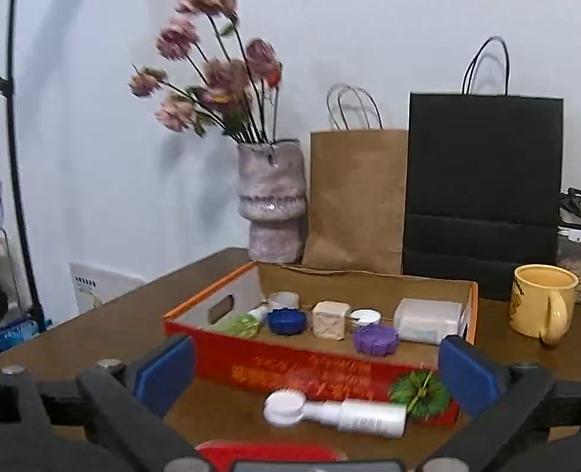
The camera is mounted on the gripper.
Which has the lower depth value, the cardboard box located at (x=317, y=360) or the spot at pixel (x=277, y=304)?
The cardboard box located at (x=317, y=360).
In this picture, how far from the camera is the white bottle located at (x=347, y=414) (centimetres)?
Roughly 37.8 cm.
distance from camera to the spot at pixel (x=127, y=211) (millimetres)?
Roughly 1231 mm.
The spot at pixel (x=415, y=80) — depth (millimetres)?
Roughly 752 mm.
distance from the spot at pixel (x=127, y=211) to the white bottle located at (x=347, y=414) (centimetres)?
Roughly 103.2 cm.
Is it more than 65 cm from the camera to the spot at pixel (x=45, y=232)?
Yep.
